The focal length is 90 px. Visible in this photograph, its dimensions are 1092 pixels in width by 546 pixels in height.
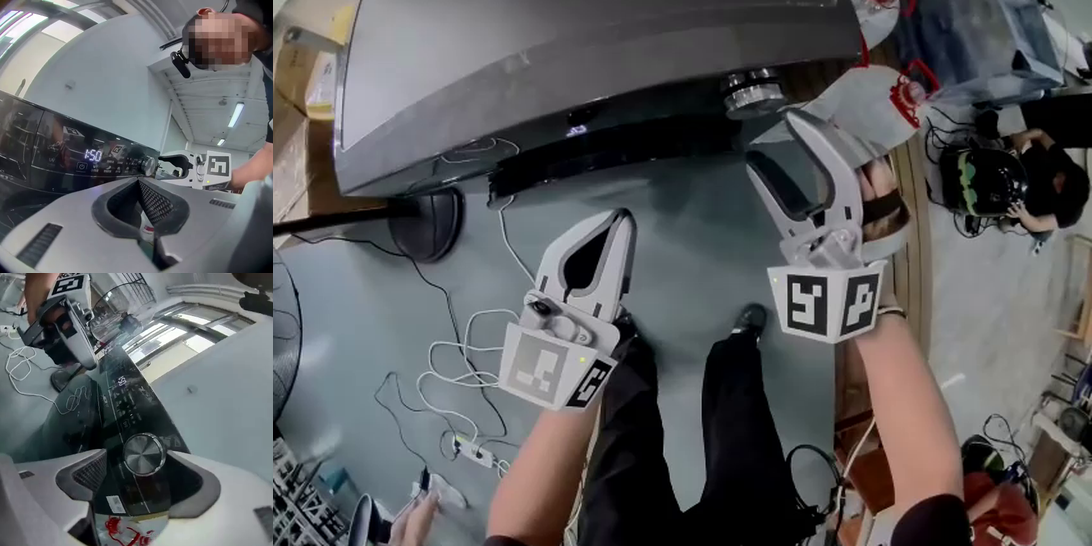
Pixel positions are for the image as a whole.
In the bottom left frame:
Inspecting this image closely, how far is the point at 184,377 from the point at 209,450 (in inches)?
31.63

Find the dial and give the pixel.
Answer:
(145,454)

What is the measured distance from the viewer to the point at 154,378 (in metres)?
1.610

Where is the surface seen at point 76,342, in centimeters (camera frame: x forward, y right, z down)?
(9.9, -8.7, -9.6)

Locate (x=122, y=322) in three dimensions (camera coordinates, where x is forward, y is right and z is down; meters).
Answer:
(0.678, -0.138, -0.838)

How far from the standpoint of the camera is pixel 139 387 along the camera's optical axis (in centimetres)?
18.8

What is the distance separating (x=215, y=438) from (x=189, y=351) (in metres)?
1.693

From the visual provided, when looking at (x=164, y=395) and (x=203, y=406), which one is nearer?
(x=203, y=406)

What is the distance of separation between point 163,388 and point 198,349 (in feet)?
4.406

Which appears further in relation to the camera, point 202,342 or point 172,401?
point 202,342

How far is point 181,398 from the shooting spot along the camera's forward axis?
0.904 metres

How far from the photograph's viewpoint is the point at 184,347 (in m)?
1.584

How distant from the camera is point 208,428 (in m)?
0.683

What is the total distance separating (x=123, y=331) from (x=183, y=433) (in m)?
1.147

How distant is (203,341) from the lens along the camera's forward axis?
1.416 meters

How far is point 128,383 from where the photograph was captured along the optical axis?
209 millimetres

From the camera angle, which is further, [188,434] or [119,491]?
[188,434]

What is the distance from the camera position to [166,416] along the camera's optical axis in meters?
0.138
